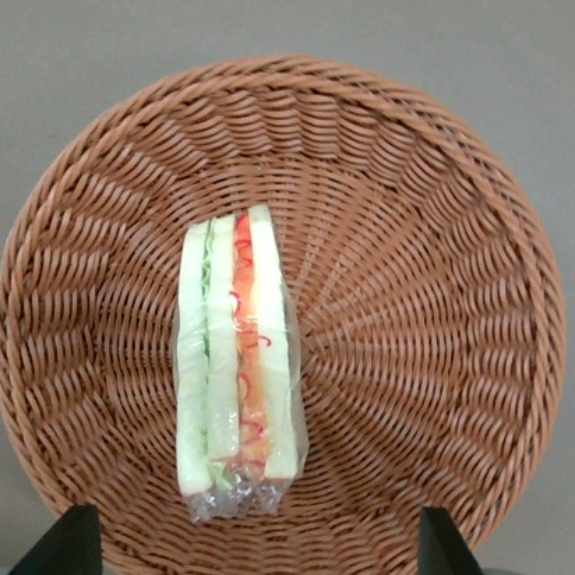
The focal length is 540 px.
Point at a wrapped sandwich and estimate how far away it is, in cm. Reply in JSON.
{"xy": [239, 362], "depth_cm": 23.1}
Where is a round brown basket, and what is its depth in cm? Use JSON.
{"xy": [441, 210], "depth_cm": 29.0}
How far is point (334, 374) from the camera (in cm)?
31.5
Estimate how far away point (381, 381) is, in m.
0.32
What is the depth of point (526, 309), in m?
0.27
